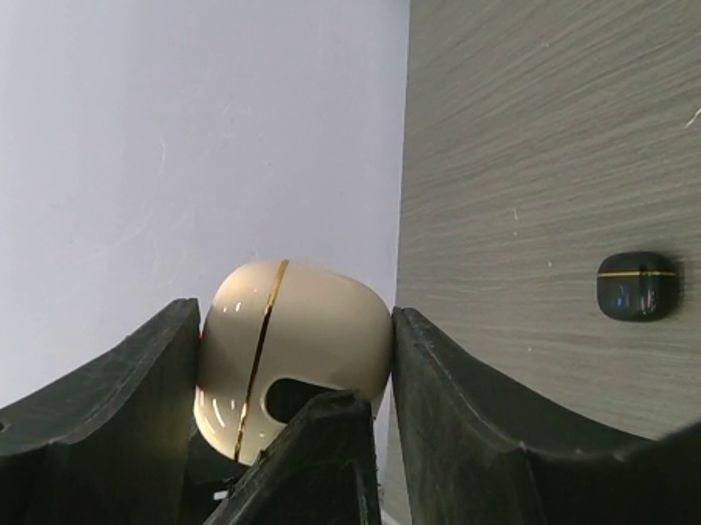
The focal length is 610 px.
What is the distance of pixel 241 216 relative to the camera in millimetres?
772

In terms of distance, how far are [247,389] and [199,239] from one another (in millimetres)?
642

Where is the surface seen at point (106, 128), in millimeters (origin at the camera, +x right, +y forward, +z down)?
(-298, 718, -164)

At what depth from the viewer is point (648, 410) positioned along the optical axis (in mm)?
394

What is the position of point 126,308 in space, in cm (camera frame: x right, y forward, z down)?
(-27.0, 71.8, 5.5)

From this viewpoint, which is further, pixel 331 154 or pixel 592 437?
pixel 331 154

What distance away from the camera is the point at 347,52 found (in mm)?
834

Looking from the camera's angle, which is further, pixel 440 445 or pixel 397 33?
pixel 397 33

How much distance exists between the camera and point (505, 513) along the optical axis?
63 millimetres

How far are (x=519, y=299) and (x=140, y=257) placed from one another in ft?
1.467

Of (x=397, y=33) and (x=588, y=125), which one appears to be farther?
(x=397, y=33)

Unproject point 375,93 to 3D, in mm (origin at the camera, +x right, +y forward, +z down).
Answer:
(33, 845, -234)

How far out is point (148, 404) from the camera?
0.301 ft

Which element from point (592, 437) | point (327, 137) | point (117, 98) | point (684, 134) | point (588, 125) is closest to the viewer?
point (592, 437)

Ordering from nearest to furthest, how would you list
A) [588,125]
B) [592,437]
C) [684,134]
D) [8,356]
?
[592,437], [684,134], [588,125], [8,356]

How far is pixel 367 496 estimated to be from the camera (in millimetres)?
133

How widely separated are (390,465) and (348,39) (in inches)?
22.15

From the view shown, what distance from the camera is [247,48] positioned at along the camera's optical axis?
2.571 ft

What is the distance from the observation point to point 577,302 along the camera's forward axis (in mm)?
462

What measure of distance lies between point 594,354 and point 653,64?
0.656 ft

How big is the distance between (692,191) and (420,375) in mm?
339

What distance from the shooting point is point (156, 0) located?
744 mm

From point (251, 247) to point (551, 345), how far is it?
413mm
